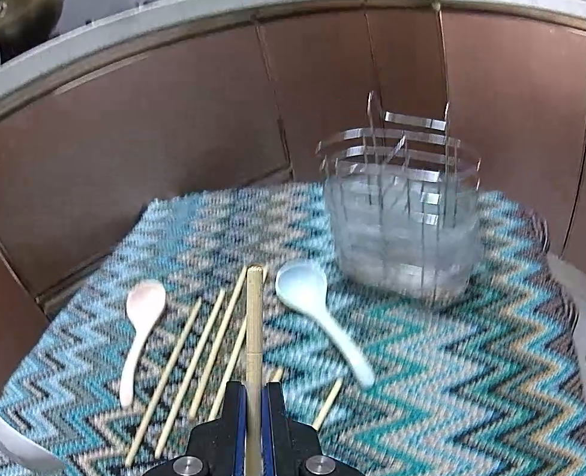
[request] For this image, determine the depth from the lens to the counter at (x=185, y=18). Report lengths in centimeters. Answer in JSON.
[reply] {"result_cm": 52.0}
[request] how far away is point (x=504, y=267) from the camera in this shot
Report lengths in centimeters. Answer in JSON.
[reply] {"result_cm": 35.2}
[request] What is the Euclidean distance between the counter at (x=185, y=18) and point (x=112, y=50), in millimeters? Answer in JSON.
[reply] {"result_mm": 129}
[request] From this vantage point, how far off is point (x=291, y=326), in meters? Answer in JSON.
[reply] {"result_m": 0.338}
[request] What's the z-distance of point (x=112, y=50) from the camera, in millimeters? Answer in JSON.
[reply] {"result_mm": 478}
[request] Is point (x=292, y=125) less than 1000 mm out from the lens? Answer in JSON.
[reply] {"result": true}
